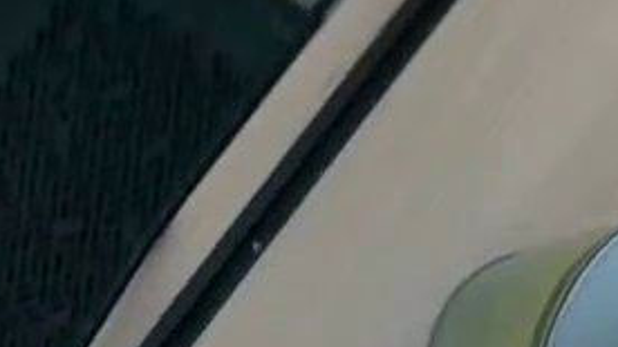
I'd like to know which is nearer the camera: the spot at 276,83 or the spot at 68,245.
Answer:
That would be the spot at 276,83.
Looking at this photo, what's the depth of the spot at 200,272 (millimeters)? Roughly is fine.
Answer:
Somewhere near 255 mm.
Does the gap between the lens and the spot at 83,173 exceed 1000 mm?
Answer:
No.
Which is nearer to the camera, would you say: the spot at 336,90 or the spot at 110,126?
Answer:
the spot at 336,90
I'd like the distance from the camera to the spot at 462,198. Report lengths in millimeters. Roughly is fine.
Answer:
The camera is 225 mm from the spot at 462,198.
